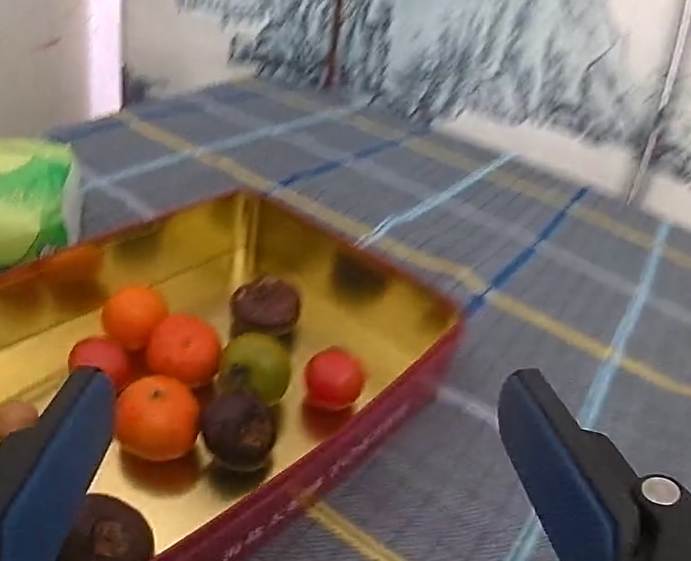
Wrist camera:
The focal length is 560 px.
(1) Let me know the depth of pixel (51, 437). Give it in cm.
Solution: 8.1 centimeters
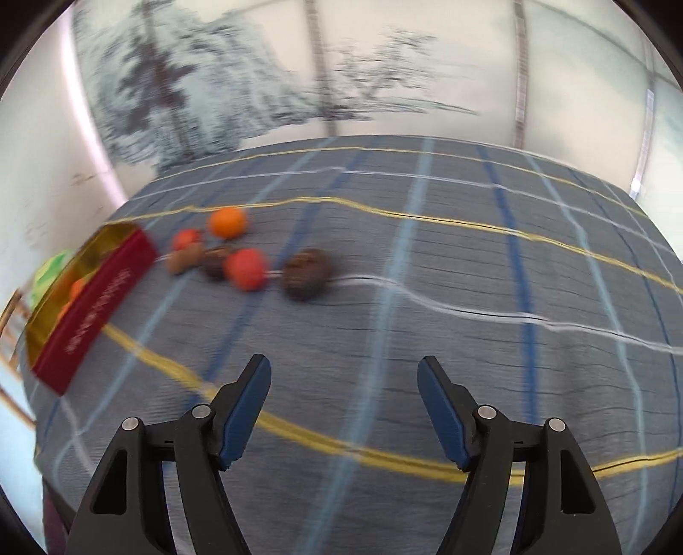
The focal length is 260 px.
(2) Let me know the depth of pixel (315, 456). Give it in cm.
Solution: 12.0 centimeters
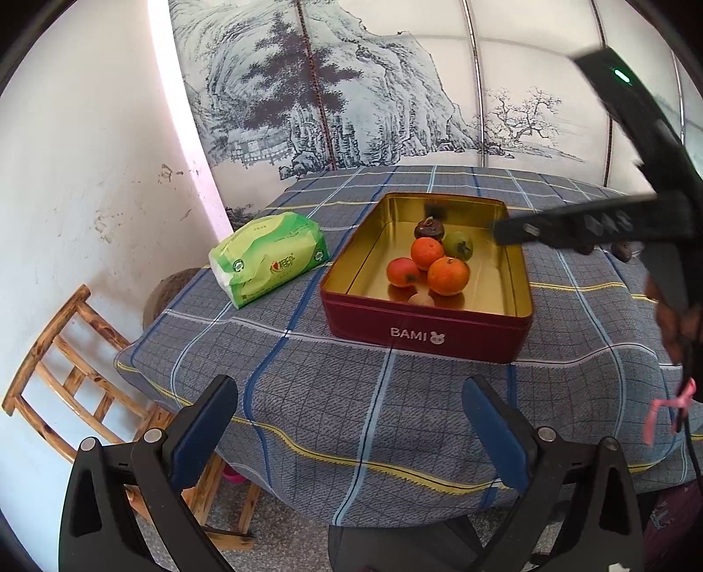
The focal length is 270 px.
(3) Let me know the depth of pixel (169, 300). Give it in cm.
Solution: 75.4 centimeters
